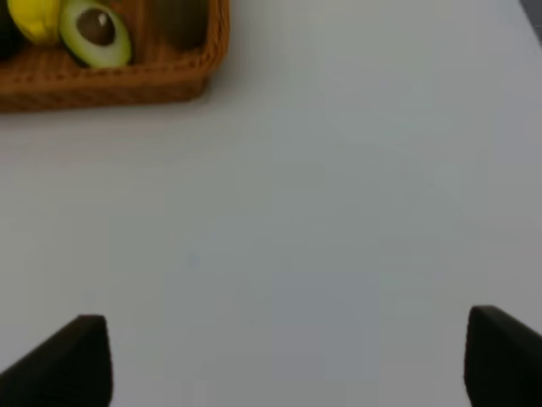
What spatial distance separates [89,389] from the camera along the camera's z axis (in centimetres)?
11.0

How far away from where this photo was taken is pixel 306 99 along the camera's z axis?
50.1cm

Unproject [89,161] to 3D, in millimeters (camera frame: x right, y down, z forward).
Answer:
(-168, -43, 479)

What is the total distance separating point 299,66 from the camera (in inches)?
20.57

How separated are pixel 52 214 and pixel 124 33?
18.6 centimetres

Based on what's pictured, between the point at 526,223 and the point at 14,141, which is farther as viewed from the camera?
the point at 14,141

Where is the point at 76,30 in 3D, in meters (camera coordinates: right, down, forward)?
(-0.177, -0.162, 0.475)

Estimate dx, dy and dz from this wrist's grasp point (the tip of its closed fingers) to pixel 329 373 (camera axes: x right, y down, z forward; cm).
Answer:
(4.0, 9.0, 25.3)

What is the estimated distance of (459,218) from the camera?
1.409 ft

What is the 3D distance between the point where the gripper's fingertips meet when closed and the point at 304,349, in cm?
27.4

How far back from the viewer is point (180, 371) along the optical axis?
0.380 m

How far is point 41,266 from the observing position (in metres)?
0.428

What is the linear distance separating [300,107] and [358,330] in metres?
0.223

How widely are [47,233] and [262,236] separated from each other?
0.610 ft

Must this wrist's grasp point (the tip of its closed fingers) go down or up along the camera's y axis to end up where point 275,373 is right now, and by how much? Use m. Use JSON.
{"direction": "down", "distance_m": 0.091}

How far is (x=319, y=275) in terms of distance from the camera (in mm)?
411

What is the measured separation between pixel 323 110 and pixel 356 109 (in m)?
0.031

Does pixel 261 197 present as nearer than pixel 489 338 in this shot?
No

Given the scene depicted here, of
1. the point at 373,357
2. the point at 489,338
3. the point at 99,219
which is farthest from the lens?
the point at 99,219

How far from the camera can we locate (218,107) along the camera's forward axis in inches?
19.78

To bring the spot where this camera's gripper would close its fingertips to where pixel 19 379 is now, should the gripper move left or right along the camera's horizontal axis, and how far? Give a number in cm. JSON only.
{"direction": "left", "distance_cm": 4.8}

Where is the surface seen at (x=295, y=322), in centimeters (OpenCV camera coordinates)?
(2.1, 8.9, 39.3)

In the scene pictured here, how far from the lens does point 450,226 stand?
42.6 cm

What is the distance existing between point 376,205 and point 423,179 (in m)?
0.050

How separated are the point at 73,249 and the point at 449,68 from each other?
0.392 meters

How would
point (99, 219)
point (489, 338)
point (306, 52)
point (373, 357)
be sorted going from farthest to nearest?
1. point (306, 52)
2. point (99, 219)
3. point (373, 357)
4. point (489, 338)
